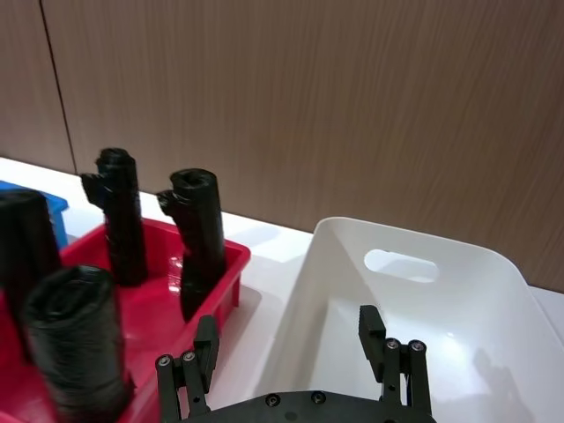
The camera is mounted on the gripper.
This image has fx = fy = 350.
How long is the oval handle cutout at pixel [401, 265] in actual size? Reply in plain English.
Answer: That's around 8.0 centimetres.
